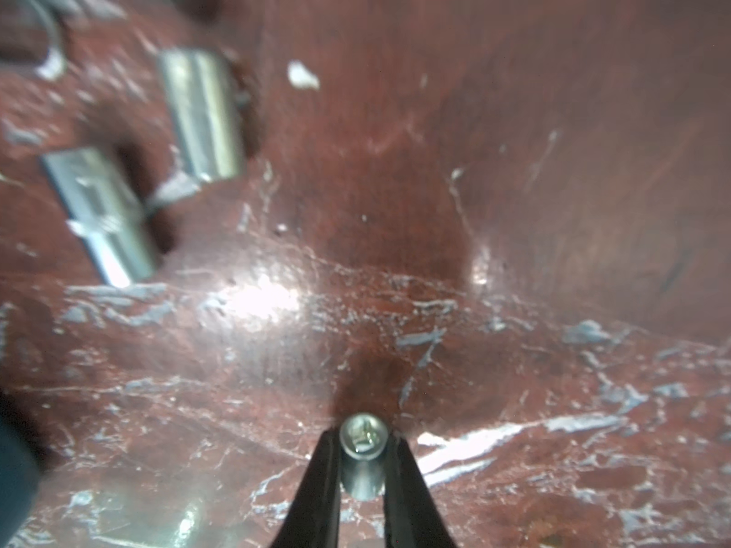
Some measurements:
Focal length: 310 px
Query: Which of the two, the socket near (x=362, y=457) or the spot at (x=596, y=55), is further from the camera? Answer in JSON.
Result: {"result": "socket near (x=362, y=457)"}
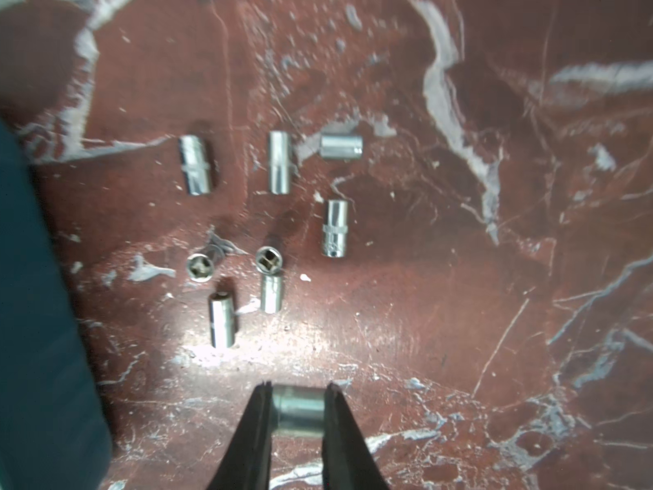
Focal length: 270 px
Query: Which of the two, the socket near (x=300, y=410) or the table near (x=460, y=339), is further from the camera? Answer in JSON.
Result: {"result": "table"}
